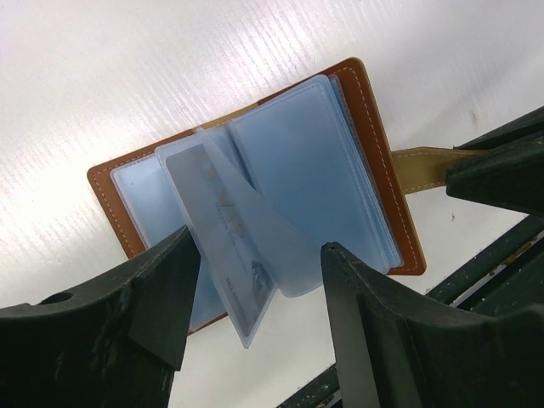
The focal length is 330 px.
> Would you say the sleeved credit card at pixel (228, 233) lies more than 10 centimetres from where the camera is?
yes
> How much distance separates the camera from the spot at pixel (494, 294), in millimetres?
approx. 246 millimetres
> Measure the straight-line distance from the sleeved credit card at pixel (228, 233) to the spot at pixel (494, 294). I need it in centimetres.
approx. 21.3 centimetres
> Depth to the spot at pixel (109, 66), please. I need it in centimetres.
approx. 16.5 centimetres
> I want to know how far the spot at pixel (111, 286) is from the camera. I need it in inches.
approx. 3.5 inches
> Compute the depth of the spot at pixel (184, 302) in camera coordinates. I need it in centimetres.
approx. 12.6 centimetres
